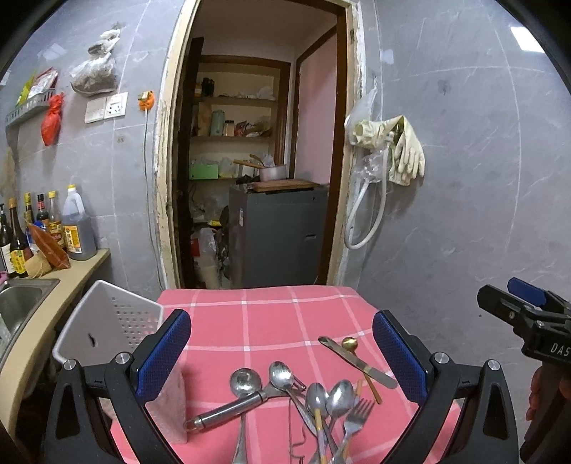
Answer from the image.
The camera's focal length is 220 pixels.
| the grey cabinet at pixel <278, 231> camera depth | 48 inches |
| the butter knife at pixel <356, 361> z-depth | 12 inches |
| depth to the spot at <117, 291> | 7 inches |
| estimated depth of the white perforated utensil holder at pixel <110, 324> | 7 inches |
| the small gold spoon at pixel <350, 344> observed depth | 13 inches |
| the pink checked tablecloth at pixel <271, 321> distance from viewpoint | 15 inches |
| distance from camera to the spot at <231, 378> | 10 inches |
